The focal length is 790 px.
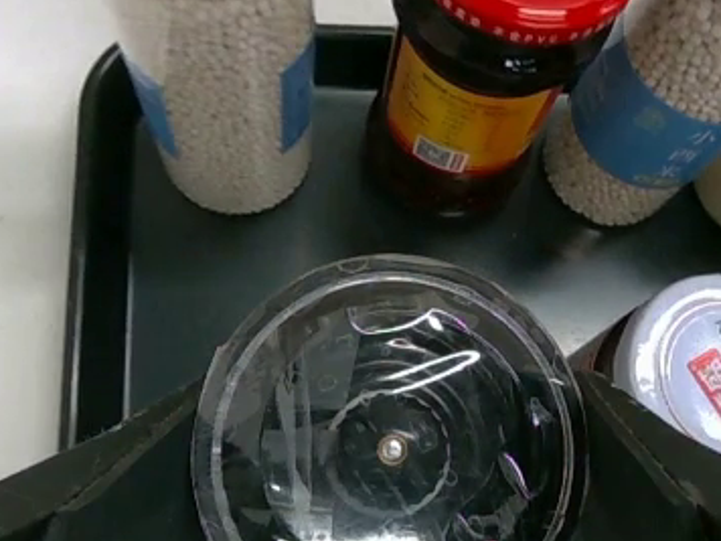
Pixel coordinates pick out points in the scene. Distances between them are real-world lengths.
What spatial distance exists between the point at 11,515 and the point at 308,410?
0.05 meters

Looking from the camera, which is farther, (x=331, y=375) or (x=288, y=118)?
(x=288, y=118)

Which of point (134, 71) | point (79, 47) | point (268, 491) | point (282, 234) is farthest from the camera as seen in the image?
point (79, 47)

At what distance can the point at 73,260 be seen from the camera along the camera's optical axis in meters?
0.28

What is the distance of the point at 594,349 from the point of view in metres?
0.24

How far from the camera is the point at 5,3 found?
0.34m

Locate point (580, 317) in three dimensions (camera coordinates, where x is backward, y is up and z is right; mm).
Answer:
(-315, -19, 90)

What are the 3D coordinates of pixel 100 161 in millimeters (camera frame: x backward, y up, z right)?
(-299, 40, -95)

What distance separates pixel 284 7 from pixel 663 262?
19.8 cm

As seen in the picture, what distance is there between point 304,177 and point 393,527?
221mm

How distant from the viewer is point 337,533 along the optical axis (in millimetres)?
120

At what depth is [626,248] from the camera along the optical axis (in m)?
0.33

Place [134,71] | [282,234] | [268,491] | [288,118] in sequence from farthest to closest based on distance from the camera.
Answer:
[282,234] → [288,118] → [134,71] → [268,491]

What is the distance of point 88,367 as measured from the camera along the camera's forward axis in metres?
0.27

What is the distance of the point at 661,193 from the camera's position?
0.30 m

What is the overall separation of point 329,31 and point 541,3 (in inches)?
5.47

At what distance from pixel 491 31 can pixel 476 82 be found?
2.5 cm

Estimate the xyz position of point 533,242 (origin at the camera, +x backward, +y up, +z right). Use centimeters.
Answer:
(-32.4, 1.2, 7.2)

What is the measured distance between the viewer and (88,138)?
0.977 feet

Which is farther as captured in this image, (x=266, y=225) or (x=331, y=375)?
(x=266, y=225)

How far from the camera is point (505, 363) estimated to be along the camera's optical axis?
12.8 centimetres

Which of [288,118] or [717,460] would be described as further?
[288,118]

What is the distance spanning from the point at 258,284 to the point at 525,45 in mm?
147
